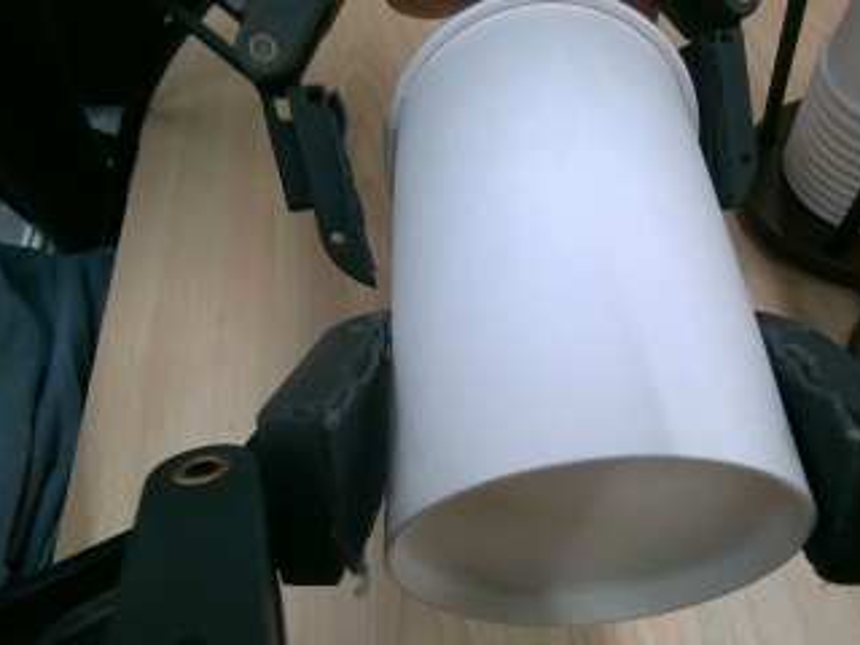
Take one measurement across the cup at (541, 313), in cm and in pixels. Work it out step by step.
Real span ~ 4.8 cm
Opposite edges: (393, 313), (751, 313)
Span in the image = 751 - 393 = 358 px
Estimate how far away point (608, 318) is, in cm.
6.6
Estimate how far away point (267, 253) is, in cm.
26.8
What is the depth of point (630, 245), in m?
0.072
